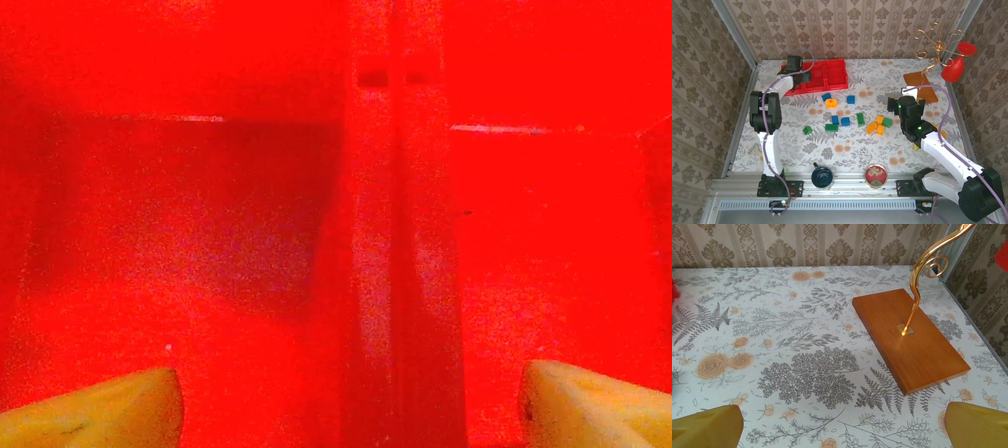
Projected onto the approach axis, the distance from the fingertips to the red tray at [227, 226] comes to 7.5 centimetres.
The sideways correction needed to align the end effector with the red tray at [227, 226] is 4.1 centimetres to the left.
